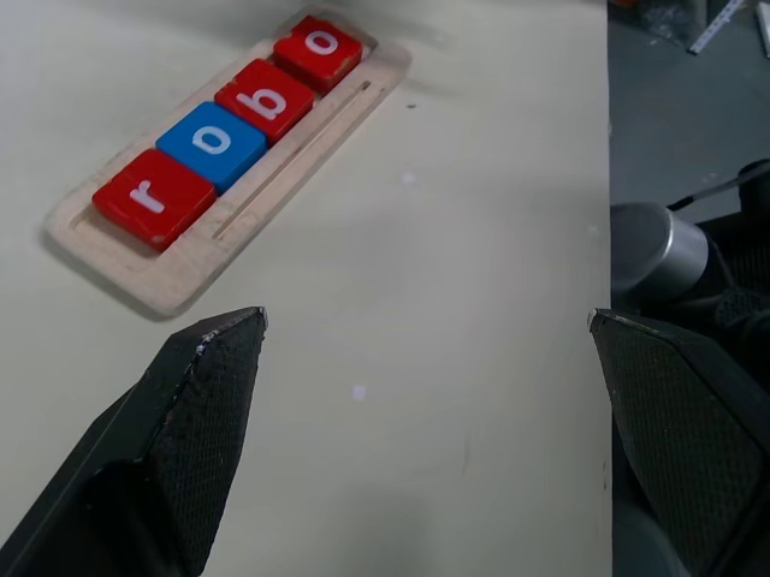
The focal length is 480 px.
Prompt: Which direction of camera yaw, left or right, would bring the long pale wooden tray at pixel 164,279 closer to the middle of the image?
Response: left

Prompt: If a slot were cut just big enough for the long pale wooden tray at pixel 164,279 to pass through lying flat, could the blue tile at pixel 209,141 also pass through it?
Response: yes

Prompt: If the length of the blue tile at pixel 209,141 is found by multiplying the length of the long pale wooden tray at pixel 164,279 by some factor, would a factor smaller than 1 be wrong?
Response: no

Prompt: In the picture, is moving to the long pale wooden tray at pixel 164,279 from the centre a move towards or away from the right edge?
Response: away from

